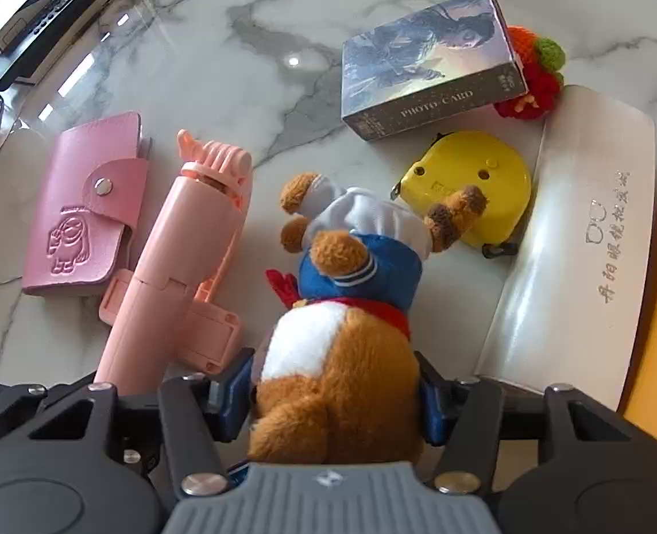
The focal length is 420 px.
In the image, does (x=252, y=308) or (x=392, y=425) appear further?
(x=252, y=308)

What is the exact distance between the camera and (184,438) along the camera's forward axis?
7.1 cm

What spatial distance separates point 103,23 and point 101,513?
14.73 inches

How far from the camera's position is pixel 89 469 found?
2.19 inches

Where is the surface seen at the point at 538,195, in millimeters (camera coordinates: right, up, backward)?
(93, 31, -172)

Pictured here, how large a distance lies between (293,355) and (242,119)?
16.6 centimetres

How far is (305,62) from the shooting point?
0.237m

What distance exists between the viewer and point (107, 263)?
0.606 ft

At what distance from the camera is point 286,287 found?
161 millimetres

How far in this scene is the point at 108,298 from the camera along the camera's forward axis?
187mm

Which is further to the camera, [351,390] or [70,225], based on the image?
[70,225]

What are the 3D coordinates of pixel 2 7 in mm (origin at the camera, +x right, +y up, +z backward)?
(-311, 244, -263)

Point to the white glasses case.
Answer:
(575, 239)

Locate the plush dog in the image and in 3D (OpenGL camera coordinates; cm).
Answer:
(340,331), at (0.3, -1.6, -10.4)

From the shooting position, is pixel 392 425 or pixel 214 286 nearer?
pixel 392 425

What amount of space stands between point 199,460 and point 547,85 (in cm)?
20.6

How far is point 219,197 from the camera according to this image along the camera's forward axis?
165mm

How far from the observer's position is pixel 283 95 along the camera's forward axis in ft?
0.754

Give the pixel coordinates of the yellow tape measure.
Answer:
(466, 175)

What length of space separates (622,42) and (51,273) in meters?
0.388
